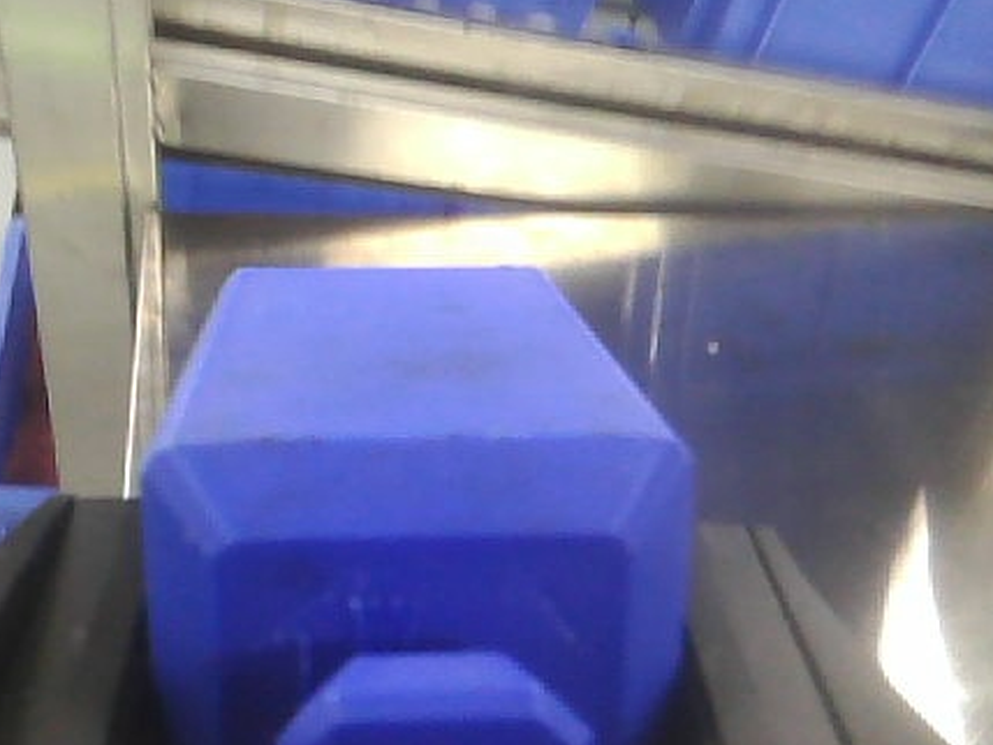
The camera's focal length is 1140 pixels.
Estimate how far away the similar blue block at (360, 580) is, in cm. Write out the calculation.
True size ≈ 4.1 cm
Opposite edges: (149, 590), (686, 567)
Apparent size = √((686 − 149)² + (590 − 567)²) = 537 px
Depth = focal length × true size ÷ apparent size = 1140 × 4.1 ÷ 537 = 8.7 cm
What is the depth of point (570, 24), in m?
0.67
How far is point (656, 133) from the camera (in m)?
0.61
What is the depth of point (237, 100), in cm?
53.0
